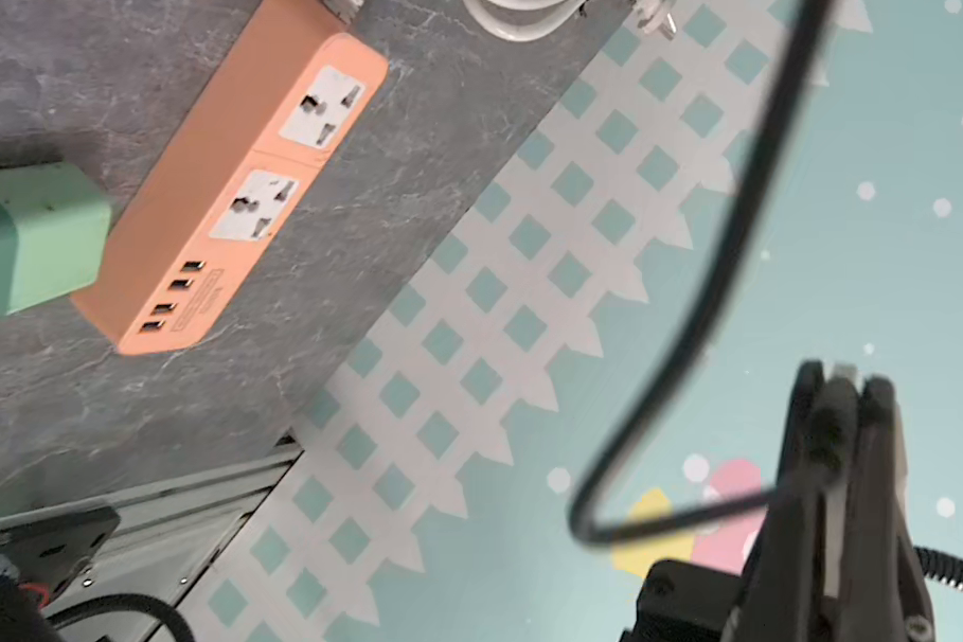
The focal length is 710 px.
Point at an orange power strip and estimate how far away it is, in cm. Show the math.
Position in the image: (288, 92)
Opposite edges: (117, 349), (338, 18)
Apparent span = sqrt((338 - 117)**2 + (349 - 18)**2) = 398 px
Real span ~ 15.6 cm
Distance = focal length * real span / apparent span = 710 * 15.6 / 398 = 27.8 cm
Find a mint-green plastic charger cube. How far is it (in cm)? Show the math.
Position in the image: (13, 229)
Opposite edges: (2, 169), (28, 305)
Apparent span = sqrt((28 - 2)**2 + (305 - 169)**2) = 138 px
Real span ~ 4.3 cm
Distance = focal length * real span / apparent span = 710 * 4.3 / 138 = 22.1 cm
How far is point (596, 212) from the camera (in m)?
0.649
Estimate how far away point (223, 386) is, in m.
0.454
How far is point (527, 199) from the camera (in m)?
0.657
